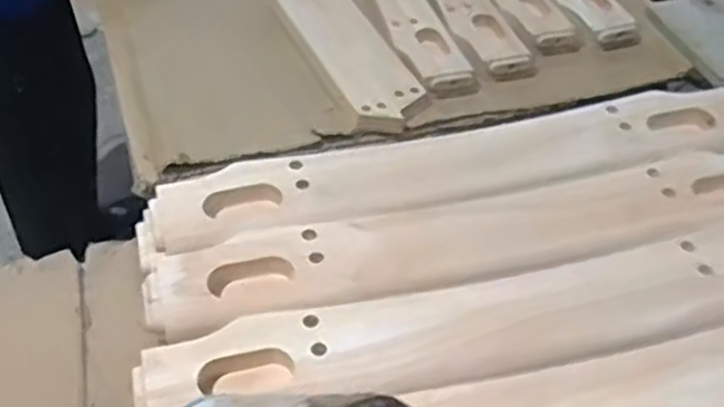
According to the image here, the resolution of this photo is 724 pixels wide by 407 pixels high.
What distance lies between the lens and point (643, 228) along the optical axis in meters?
0.60

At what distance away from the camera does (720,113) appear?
0.69 meters

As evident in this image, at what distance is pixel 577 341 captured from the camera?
1.735ft

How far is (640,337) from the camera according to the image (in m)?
0.53

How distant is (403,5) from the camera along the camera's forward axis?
1012 mm

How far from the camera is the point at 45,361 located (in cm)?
78.1

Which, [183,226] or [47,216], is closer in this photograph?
[183,226]

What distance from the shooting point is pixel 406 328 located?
1.720 feet

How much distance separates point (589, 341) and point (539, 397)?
0.235 feet

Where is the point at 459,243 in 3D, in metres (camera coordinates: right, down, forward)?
(0.070, 0.029, 0.589)

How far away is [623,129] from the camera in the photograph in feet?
2.18

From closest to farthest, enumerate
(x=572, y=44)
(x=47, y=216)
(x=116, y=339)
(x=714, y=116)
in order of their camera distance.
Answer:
(x=714, y=116)
(x=116, y=339)
(x=572, y=44)
(x=47, y=216)

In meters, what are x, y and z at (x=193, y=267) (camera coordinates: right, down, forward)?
(-0.116, 0.044, 0.550)

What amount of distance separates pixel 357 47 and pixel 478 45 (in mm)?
141

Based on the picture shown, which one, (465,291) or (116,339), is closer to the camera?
(465,291)

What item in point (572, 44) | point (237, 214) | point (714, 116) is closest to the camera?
point (237, 214)

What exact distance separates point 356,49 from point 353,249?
16.67 inches

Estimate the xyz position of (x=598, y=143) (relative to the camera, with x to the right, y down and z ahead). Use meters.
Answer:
(0.187, -0.048, 0.650)

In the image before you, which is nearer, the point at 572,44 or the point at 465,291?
the point at 465,291

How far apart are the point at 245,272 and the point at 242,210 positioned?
0.07m

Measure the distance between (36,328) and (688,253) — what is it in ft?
2.01

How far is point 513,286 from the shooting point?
546 mm

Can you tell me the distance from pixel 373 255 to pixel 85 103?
3.739ft
